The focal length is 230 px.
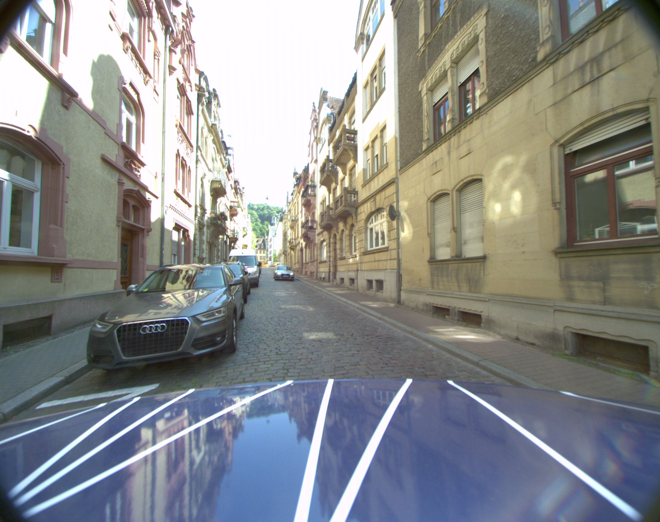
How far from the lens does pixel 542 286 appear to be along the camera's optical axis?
4.16 metres

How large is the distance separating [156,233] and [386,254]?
9.33 metres

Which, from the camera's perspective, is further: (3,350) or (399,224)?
(399,224)

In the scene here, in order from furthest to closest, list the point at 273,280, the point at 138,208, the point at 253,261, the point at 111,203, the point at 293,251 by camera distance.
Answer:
the point at 293,251, the point at 273,280, the point at 253,261, the point at 138,208, the point at 111,203

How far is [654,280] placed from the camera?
2955mm

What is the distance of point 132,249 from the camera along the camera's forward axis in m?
8.07

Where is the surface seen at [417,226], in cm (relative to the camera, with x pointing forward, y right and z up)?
(759, 282, 122)

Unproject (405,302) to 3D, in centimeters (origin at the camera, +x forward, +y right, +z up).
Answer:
(812, 259, -136)

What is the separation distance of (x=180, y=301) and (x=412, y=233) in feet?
22.3

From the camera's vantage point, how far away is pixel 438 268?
6646 mm

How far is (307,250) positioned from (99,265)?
71.8ft

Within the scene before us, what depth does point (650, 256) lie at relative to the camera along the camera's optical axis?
2.98m

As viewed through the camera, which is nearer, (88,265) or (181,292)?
(181,292)

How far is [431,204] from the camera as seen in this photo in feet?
23.1

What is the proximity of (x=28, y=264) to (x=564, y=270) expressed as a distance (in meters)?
9.83

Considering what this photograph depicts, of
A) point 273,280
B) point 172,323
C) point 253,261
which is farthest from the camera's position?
point 273,280

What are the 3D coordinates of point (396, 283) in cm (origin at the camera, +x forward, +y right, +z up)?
(867, 245, -74)

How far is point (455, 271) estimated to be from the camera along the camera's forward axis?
6.07 meters

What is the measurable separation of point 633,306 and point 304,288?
13756 millimetres

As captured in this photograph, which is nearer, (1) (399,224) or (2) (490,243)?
(2) (490,243)

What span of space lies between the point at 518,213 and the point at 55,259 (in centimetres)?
943

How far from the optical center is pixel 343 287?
14688 mm

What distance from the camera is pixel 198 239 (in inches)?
643
